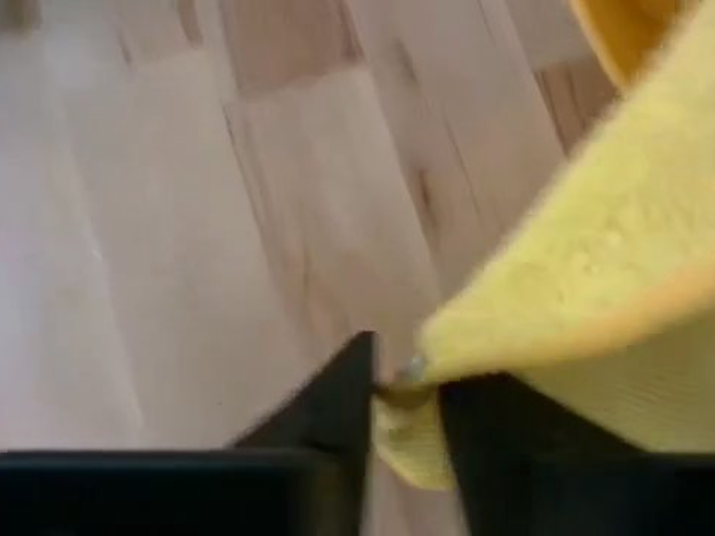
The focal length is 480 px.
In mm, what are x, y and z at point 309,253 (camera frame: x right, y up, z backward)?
(-14, 4, -138)

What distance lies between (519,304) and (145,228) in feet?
0.351

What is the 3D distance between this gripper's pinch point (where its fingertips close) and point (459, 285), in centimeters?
3.2

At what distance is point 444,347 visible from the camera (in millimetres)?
96

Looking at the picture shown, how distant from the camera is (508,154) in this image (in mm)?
136

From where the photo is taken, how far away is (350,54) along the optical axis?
14.3 centimetres

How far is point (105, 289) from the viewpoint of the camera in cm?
14.1

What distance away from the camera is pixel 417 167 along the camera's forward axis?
0.138 m

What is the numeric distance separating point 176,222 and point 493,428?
0.109 meters

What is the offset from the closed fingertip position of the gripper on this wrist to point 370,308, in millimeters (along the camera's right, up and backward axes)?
(-9, 9, -25)

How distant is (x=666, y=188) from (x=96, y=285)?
149mm

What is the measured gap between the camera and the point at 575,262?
0.098 metres

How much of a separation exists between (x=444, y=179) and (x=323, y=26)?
5.9 centimetres

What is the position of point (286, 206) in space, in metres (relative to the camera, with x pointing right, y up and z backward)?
(-0.020, 0.018, -0.140)

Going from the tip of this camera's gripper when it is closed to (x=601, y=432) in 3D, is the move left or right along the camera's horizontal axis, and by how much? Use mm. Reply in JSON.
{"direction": "right", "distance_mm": 20}

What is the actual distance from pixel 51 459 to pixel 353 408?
4.0 cm

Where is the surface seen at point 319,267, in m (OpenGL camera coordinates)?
(-0.011, 0.000, -0.137)

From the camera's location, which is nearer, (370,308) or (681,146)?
(681,146)

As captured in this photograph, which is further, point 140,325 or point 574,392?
point 140,325

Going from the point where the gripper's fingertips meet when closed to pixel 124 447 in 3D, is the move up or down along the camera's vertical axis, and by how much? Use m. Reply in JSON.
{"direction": "down", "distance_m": 0.030}

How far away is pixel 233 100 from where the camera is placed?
0.145m

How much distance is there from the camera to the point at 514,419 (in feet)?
0.217

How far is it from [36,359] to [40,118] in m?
0.073

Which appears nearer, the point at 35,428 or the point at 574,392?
the point at 574,392

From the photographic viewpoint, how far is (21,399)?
0.459ft
